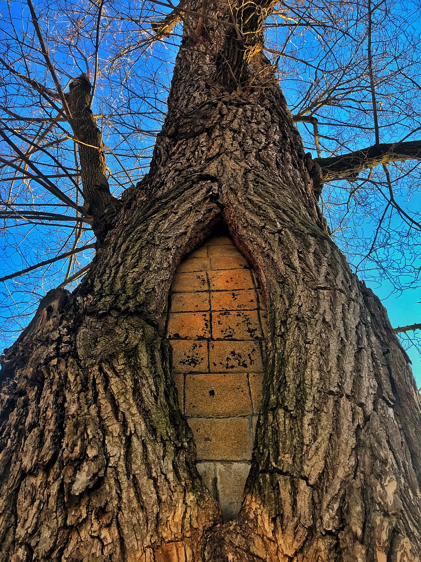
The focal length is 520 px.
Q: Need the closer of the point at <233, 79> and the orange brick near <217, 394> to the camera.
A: That's the orange brick near <217, 394>.
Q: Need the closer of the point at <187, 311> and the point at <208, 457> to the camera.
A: That's the point at <208, 457>.
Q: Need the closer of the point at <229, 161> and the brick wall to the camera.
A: That's the brick wall.
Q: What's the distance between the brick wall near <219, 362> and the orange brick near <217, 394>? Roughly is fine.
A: The distance is about 12cm.
